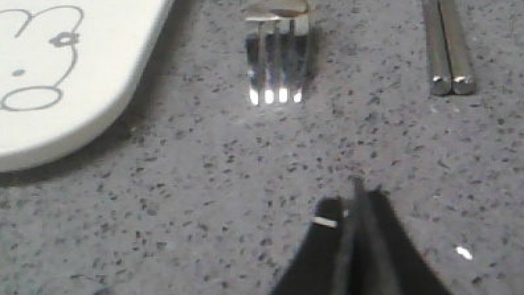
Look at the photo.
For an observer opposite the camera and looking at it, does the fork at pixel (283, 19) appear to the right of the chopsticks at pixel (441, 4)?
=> Yes
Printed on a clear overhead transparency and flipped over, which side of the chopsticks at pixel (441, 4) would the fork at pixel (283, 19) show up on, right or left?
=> Right
